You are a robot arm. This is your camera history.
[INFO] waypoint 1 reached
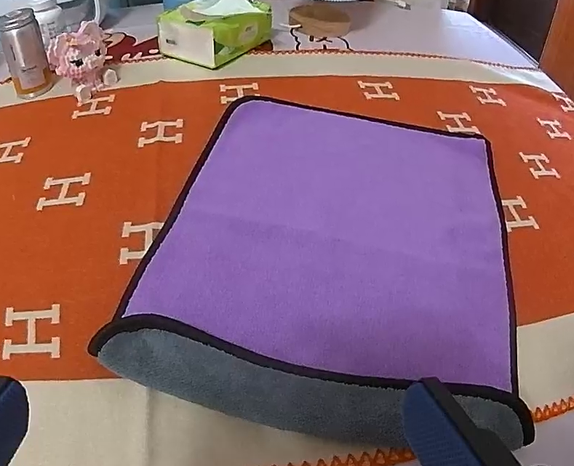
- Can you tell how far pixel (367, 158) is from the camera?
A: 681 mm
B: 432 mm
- B
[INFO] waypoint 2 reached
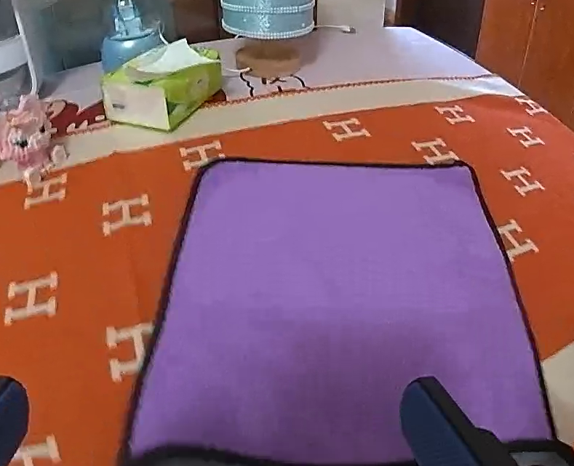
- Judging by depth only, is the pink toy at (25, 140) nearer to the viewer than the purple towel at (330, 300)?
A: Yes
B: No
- B
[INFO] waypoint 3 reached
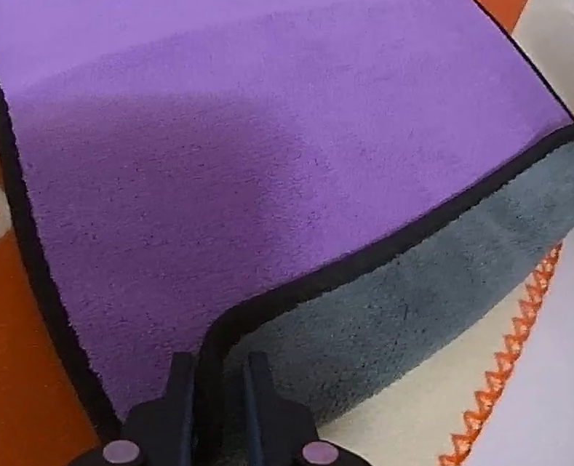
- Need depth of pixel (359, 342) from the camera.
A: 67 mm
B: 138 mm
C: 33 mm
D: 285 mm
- B
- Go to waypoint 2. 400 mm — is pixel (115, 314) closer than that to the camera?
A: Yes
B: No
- A
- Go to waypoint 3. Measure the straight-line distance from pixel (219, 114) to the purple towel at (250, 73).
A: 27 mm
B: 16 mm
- A
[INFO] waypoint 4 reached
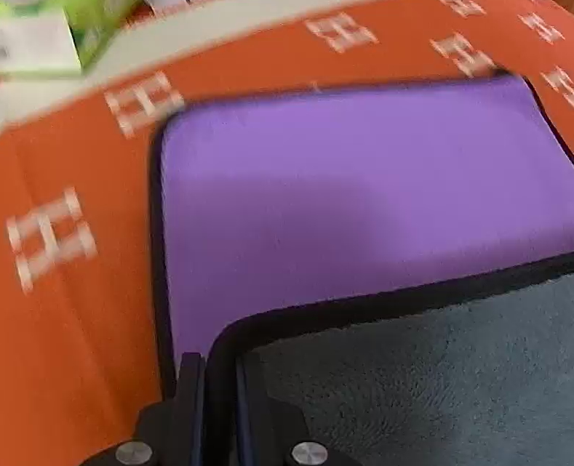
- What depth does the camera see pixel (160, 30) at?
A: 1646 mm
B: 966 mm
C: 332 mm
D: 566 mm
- C
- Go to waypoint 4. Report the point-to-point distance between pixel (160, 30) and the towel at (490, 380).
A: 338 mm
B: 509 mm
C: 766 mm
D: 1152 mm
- A
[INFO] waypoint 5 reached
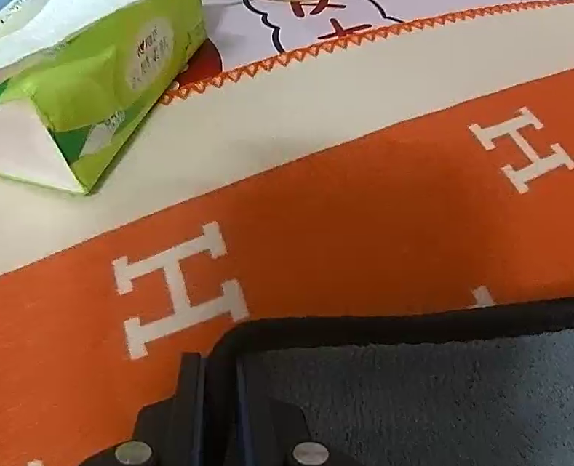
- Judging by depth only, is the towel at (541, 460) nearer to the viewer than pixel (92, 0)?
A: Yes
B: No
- A
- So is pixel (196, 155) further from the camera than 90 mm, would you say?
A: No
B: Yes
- B
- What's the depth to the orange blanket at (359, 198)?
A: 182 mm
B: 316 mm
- A
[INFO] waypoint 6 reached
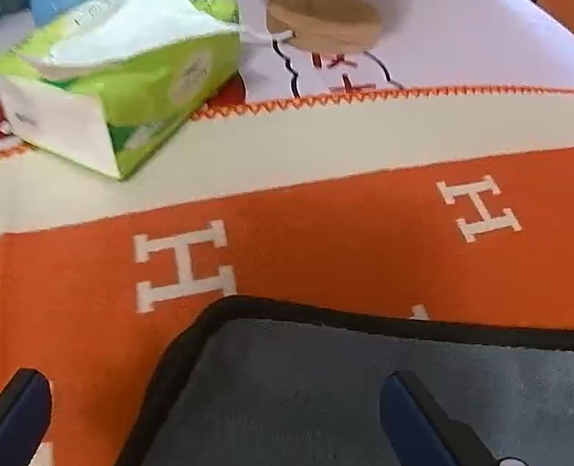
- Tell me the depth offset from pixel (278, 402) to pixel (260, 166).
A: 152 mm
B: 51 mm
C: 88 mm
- C
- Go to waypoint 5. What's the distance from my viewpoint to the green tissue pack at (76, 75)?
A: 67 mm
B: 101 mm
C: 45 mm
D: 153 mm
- D
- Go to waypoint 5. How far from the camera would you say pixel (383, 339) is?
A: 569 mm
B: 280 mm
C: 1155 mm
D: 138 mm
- D
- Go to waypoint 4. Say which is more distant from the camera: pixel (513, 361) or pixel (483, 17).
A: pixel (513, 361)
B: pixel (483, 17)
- B
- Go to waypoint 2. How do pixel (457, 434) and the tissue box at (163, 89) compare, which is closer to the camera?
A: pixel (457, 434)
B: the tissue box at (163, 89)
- A
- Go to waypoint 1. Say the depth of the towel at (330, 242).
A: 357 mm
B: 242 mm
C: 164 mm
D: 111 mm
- A
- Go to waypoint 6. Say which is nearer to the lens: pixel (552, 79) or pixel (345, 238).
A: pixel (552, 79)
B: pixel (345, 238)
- B
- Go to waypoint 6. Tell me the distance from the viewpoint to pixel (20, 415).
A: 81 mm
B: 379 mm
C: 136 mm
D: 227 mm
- A
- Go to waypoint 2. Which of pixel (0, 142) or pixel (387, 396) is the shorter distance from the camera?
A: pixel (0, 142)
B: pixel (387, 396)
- B
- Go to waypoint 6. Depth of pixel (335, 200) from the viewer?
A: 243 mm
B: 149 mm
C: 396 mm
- A
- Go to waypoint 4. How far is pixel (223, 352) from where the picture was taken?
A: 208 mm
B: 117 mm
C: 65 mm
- B
